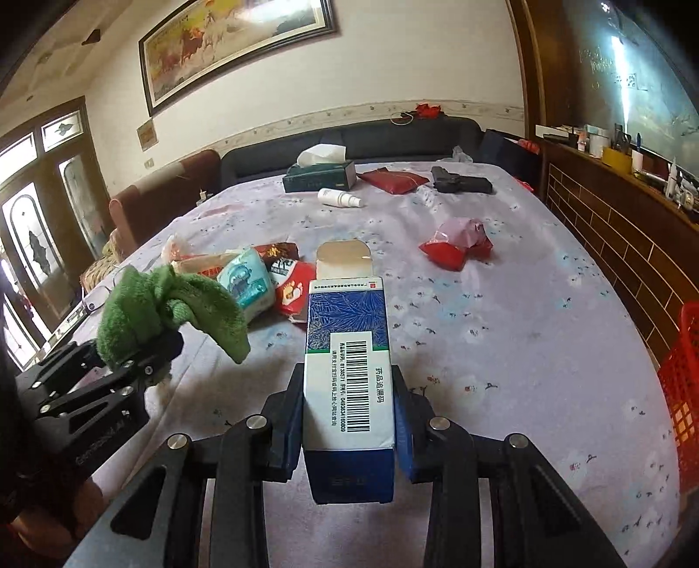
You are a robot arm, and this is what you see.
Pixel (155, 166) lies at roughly 198.7 cm from the camera.
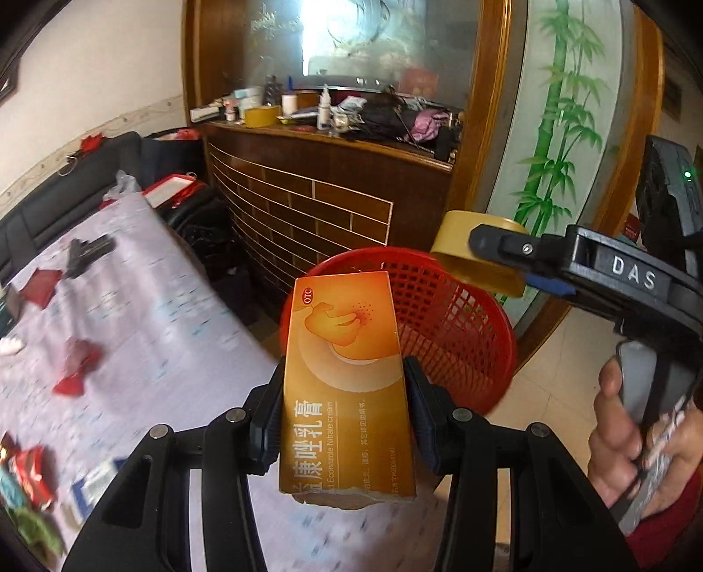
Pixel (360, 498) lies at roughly 7.2 cm from the camera.
